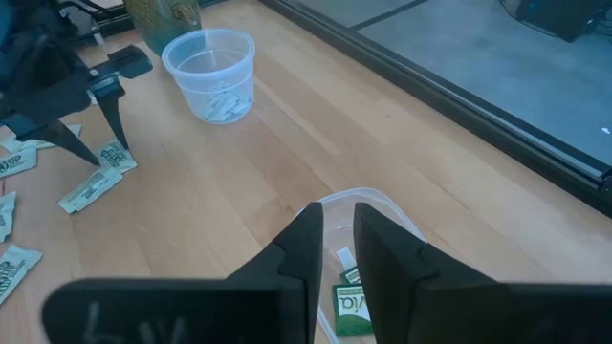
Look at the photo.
Pulled directly away from the camera, would the green packet at (354,325) lead the way ahead of the green-and-white packet at (107,176)?
1. no
2. yes
-> 1. no
If you sort the green-and-white packet at (107,176) and the green packet at (354,325) by x ascending, which is at index 0, the green-and-white packet at (107,176) or the green packet at (354,325)?
1. the green packet
2. the green-and-white packet
-> 2. the green-and-white packet
If the wrist turned the camera toward the green-and-white packet at (107,176), would it be turning right or left?
1. right
2. left
-> 2. left
Suppose a radar at the camera lens pinged once. Would the echo off the green-and-white packet at (107,176) arrive before the echo off the green packet at (354,325)?
1. yes
2. no
-> 2. no
